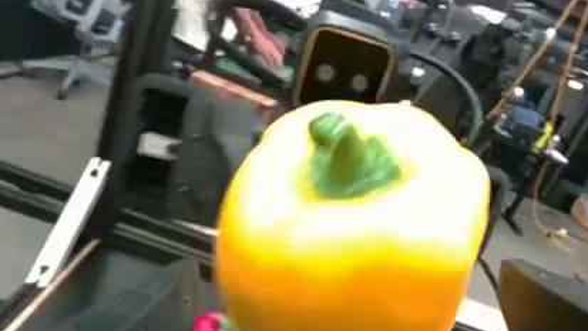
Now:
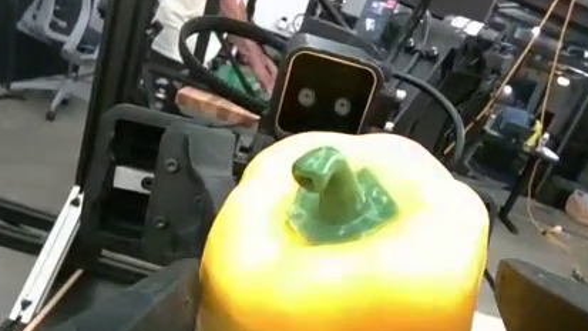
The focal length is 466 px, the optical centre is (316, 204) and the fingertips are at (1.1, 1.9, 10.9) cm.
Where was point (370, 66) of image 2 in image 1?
[389, 44]
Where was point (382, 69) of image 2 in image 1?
[400, 47]
